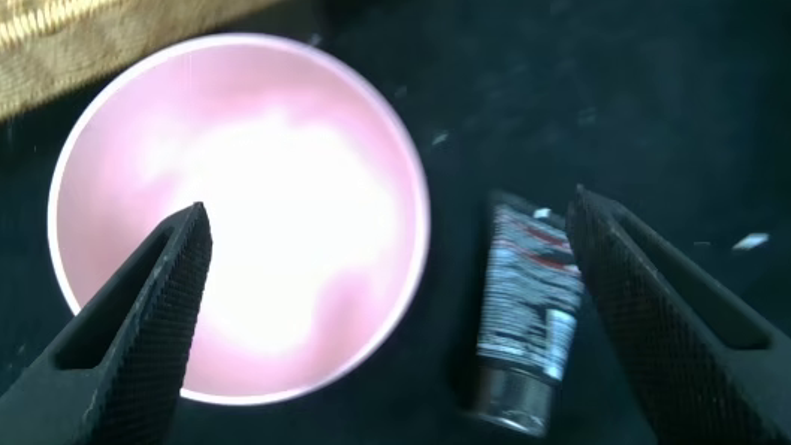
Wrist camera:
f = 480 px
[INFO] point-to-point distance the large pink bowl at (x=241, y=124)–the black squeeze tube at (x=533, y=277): 17.8 cm
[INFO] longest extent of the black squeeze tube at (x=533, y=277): 12.6 cm
